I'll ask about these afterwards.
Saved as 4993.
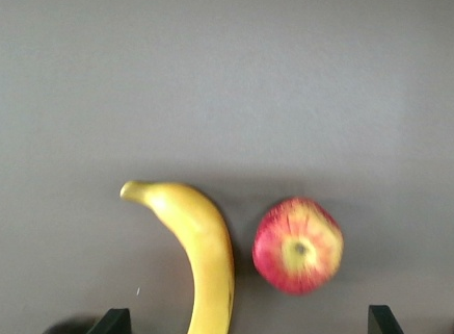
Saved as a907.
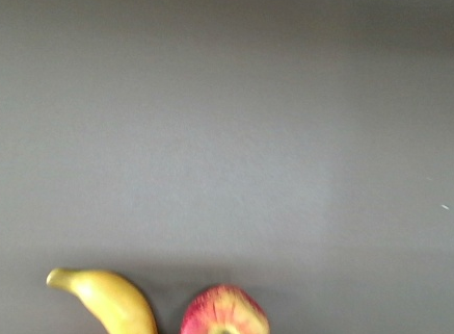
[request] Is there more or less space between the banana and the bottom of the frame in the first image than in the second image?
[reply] More
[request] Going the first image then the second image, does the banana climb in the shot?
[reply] No
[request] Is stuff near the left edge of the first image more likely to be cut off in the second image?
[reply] Yes
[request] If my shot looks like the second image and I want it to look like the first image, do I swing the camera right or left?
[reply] Left
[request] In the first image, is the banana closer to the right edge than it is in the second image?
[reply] Yes
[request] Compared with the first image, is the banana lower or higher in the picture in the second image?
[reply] Lower
